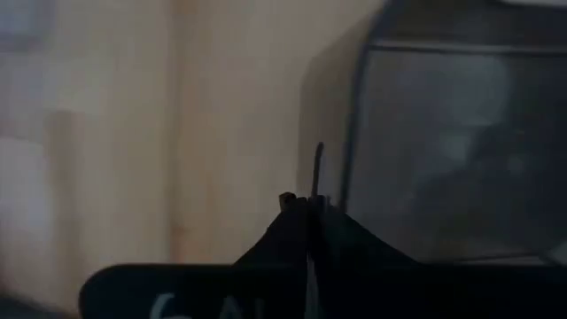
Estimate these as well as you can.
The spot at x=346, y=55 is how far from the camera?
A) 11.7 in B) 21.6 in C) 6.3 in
C) 6.3 in
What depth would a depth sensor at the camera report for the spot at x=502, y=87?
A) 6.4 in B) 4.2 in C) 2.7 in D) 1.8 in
A) 6.4 in
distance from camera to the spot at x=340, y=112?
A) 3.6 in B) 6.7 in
B) 6.7 in
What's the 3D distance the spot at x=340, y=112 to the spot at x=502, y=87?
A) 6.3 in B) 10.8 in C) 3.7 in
C) 3.7 in
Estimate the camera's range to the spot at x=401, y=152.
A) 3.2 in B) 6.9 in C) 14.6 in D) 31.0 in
B) 6.9 in
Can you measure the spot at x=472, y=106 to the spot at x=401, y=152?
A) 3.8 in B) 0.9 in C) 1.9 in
C) 1.9 in
